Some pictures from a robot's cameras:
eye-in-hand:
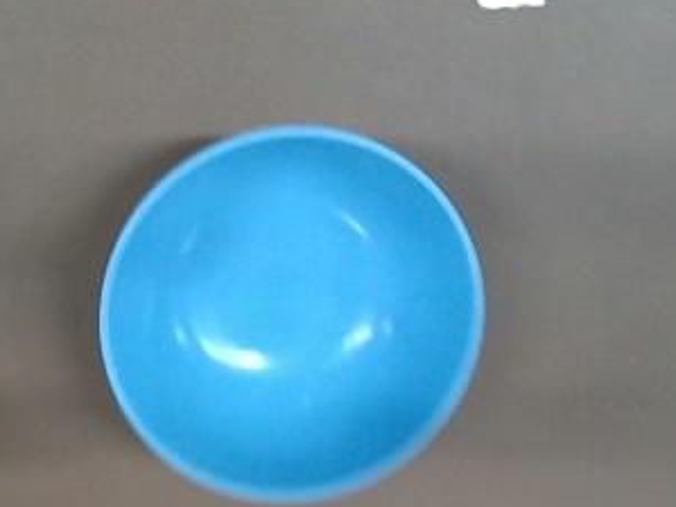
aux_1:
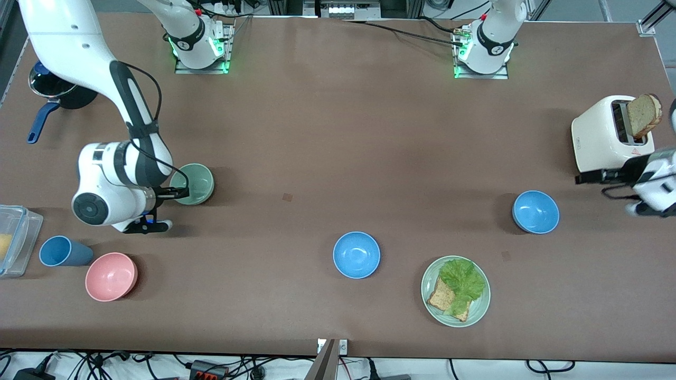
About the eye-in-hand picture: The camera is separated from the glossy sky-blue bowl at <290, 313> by 350 mm.
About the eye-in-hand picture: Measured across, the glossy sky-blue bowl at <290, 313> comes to 136 mm.
